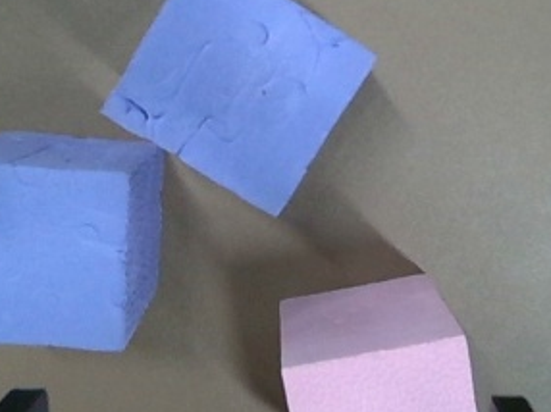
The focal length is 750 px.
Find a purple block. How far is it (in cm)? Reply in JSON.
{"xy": [239, 81], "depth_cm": 22.2}
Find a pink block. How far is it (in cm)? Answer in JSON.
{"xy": [376, 370], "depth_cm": 23.5}
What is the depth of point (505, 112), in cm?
28.7
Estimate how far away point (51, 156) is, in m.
0.241
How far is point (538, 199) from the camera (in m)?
0.293
